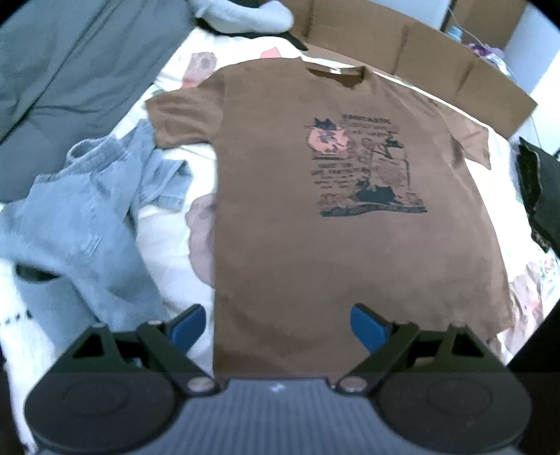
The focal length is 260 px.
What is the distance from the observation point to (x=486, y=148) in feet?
1.615

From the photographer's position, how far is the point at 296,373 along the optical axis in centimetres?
29.0

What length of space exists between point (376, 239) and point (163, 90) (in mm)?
541

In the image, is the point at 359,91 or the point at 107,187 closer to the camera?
the point at 107,187

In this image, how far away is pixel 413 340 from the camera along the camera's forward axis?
0.254 feet

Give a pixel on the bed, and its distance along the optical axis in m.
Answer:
(165, 231), 0.350 m

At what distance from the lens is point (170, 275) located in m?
0.323

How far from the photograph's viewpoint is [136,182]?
0.324m

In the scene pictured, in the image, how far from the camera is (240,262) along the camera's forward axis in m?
0.337

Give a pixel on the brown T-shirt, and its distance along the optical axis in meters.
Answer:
(315, 228), 0.365 meters

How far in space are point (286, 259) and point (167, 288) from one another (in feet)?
0.530

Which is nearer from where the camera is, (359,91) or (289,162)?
(289,162)

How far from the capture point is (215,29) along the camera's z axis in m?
0.497

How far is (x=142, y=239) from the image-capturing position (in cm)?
34.2

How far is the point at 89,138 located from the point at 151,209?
22.6 cm

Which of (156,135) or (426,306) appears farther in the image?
(156,135)

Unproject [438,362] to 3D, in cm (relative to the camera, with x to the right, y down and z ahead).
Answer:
(4.8, 3.6, 6.1)

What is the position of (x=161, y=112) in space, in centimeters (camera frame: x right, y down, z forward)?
(-23.3, -26.1, 43.0)

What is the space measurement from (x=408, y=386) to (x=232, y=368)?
10.83 inches
